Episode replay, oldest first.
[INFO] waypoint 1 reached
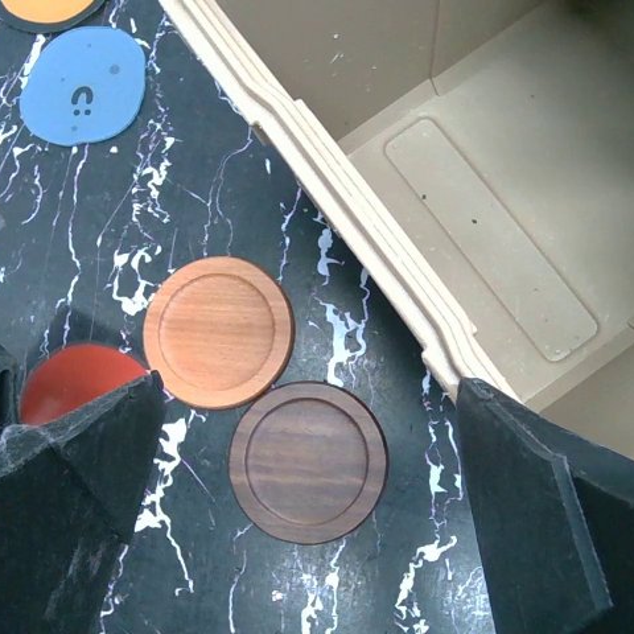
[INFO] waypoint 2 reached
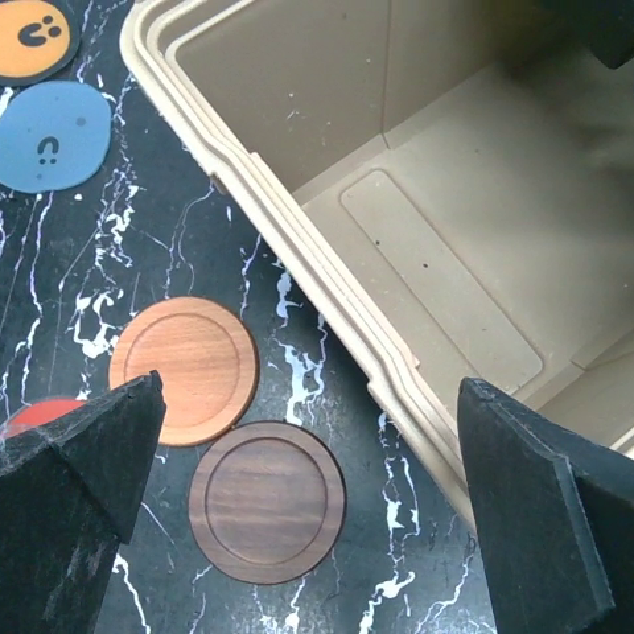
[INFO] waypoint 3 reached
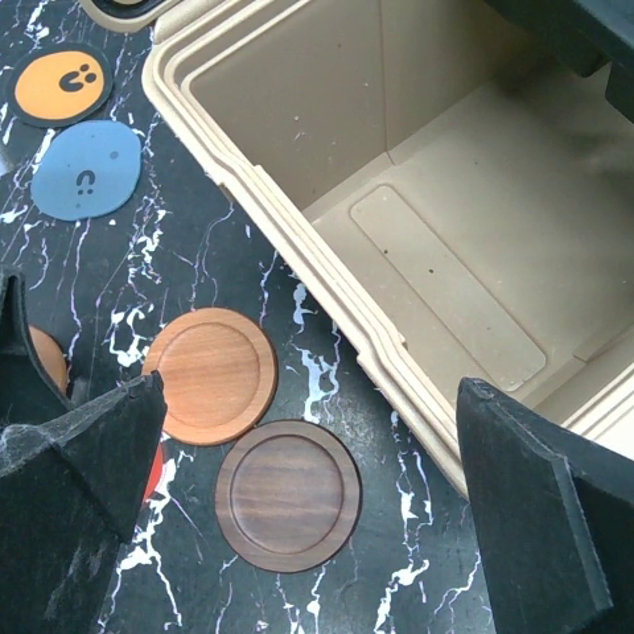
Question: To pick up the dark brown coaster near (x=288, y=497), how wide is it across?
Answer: approximately 89 millimeters

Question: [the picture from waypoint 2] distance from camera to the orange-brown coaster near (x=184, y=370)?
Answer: approximately 342 millimeters

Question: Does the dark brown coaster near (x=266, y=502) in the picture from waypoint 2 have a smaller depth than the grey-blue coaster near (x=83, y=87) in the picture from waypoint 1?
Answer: yes

